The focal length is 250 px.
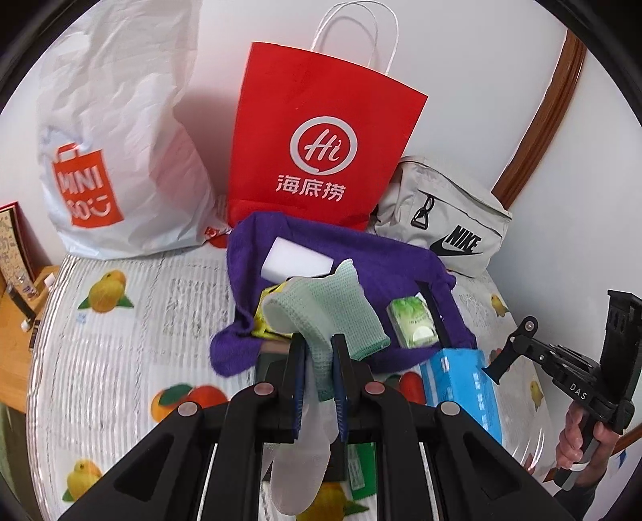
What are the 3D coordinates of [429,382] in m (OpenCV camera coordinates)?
(0.146, 0.136, 0.278)

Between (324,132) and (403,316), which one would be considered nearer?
(324,132)

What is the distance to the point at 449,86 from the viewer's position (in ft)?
1.064

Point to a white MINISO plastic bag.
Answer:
[120,140]

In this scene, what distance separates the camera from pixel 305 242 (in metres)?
0.374

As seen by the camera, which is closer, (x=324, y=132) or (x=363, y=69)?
(x=363, y=69)

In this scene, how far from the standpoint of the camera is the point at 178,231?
0.883 feet

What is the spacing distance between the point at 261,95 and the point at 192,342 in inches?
11.23

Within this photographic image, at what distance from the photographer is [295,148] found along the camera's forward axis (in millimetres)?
275

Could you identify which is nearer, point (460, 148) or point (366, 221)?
point (366, 221)

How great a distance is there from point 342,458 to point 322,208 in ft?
1.047

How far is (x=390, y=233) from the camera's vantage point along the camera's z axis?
1.425 ft

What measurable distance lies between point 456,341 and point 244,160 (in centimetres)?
39.8

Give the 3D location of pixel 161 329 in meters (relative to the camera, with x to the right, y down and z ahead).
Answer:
(-0.174, 0.057, 0.231)

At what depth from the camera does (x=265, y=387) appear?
6.9 cm

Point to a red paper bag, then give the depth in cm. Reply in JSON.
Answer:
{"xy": [321, 140], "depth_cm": 27.1}

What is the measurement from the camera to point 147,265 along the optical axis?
27.2cm

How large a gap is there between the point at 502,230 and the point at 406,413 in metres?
0.581

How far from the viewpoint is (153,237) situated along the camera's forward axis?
24.8 cm
